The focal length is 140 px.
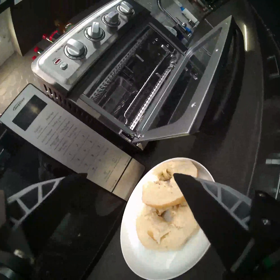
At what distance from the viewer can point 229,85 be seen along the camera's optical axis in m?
0.227

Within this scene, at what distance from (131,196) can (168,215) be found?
0.320ft

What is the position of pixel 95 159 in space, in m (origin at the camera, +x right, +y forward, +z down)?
(-0.085, 0.259, 0.037)

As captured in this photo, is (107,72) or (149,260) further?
(107,72)

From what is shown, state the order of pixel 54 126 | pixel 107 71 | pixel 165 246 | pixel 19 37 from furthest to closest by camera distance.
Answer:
pixel 19 37 > pixel 107 71 > pixel 54 126 > pixel 165 246

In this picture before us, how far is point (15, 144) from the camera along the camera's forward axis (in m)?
0.193

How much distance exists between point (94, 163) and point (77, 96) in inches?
5.96

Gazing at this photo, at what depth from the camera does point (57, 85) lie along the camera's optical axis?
260mm

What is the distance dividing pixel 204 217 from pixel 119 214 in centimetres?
23.6

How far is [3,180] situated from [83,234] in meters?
0.173

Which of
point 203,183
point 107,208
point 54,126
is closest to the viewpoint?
point 203,183

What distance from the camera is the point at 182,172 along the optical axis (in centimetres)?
20.1

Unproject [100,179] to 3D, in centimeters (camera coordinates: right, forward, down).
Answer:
(-7.7, 26.0, 7.8)

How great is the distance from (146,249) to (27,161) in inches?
9.29

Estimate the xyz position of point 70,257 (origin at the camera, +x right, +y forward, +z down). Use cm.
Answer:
(-13.0, 21.6, 22.5)

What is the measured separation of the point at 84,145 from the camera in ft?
0.822

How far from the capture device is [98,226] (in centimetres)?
24.9

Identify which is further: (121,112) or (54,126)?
(121,112)

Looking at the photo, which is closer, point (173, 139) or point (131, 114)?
point (173, 139)

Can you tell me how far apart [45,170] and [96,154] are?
0.095 m

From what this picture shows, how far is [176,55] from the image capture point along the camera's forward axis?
1.457 feet

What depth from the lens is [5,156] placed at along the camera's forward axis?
184 millimetres

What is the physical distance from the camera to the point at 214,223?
70mm
